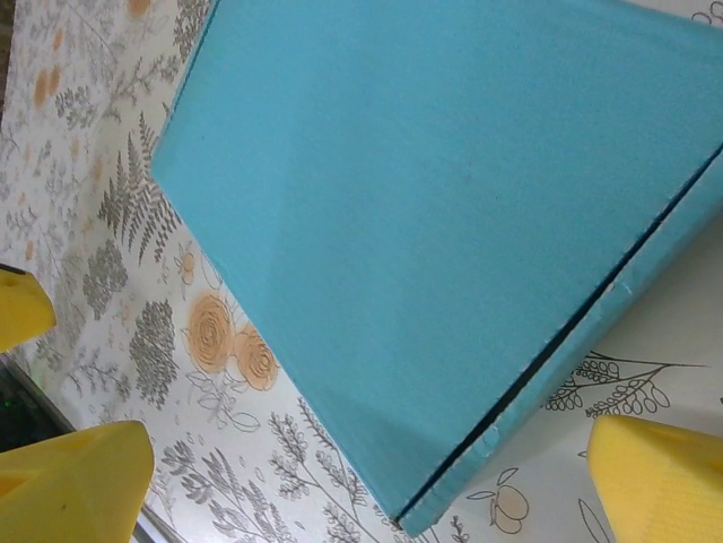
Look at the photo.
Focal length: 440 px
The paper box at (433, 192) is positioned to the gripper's right.
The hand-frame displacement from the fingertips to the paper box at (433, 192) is 1.7 cm right, 4.2 cm up and 4.2 cm forward.
